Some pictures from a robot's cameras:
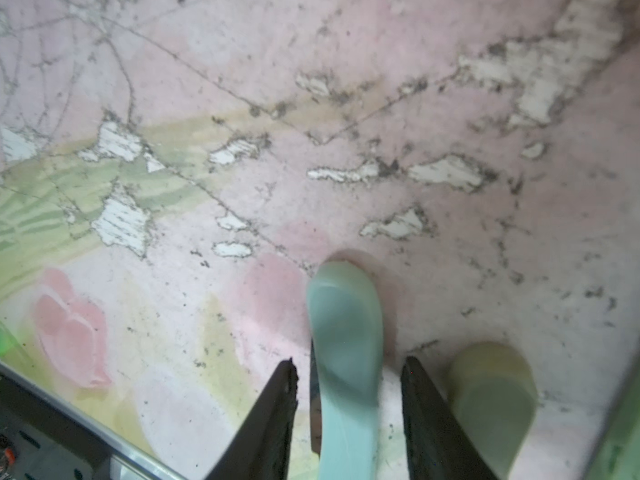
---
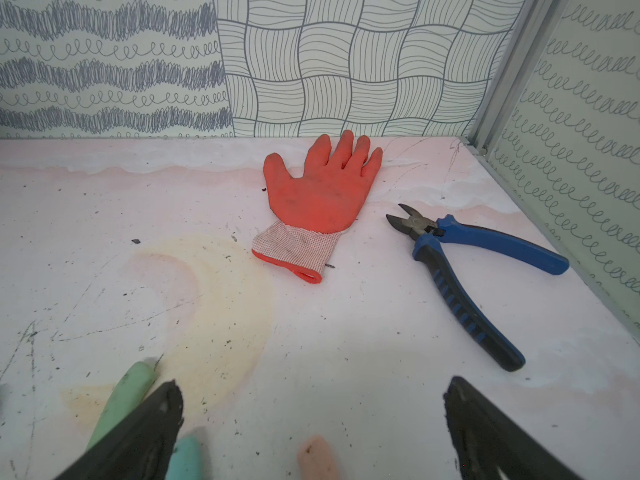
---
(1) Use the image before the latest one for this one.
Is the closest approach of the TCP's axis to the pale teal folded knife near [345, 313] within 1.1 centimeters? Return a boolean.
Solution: false
